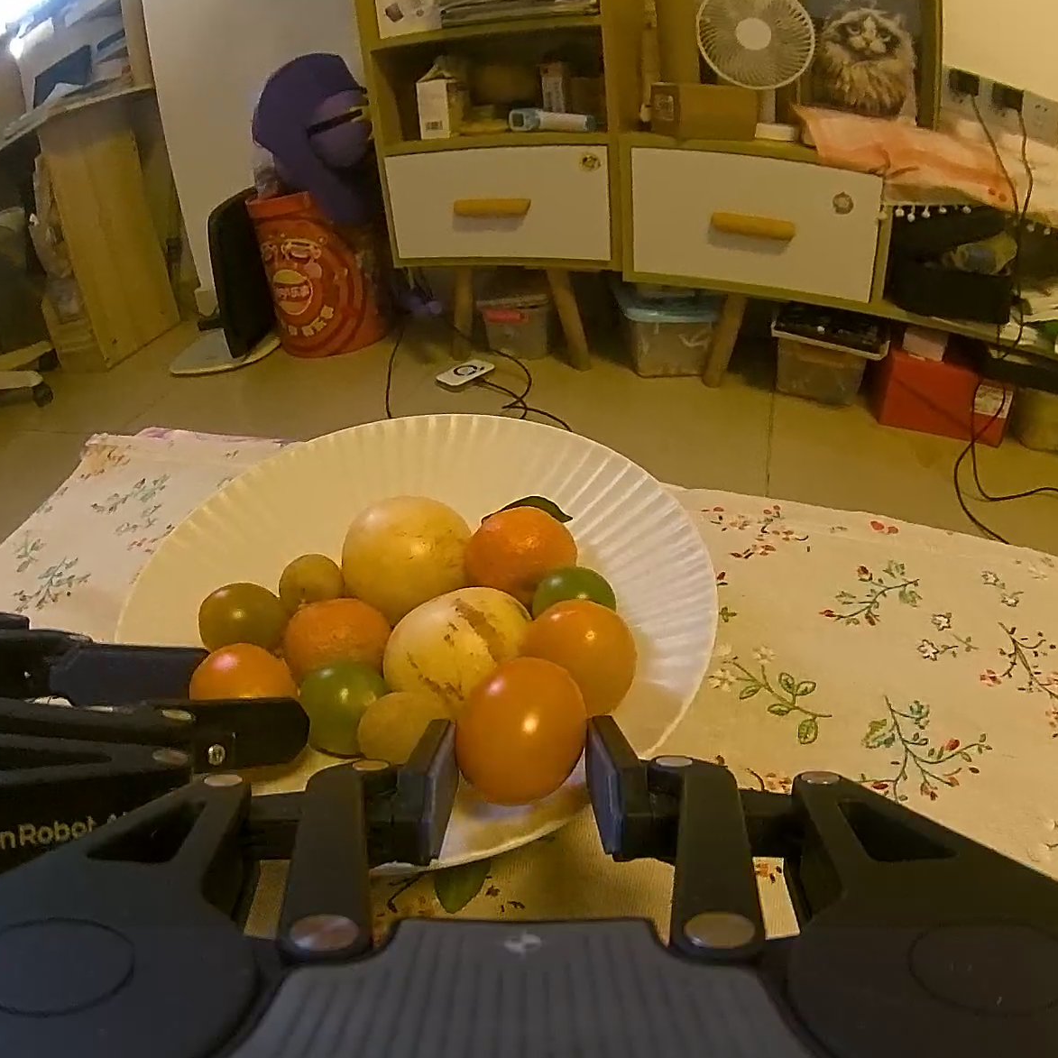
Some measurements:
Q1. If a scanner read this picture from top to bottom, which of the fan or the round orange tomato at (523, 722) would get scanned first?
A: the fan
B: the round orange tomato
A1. A

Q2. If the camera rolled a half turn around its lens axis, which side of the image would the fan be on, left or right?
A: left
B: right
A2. A

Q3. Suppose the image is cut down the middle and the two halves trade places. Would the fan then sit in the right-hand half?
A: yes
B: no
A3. B

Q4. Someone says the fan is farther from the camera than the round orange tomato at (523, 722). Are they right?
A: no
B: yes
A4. B

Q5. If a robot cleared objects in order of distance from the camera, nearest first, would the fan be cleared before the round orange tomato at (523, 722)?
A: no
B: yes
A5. A

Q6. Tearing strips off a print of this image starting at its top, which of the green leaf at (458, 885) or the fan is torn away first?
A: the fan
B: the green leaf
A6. A

